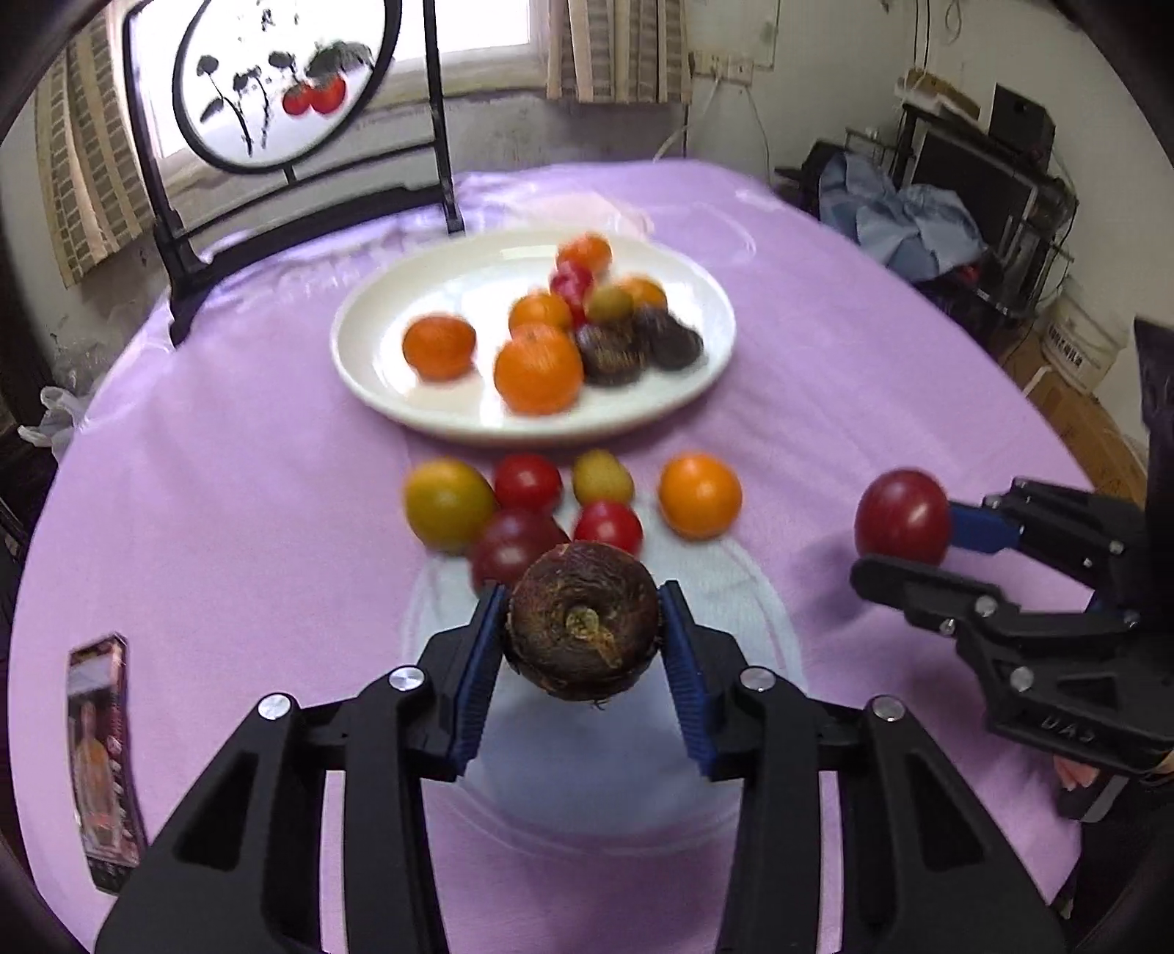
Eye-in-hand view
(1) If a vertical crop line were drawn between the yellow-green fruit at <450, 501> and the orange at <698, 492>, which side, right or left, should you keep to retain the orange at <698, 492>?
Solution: right
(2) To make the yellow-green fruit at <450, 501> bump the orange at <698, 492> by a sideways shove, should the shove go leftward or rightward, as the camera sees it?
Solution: rightward
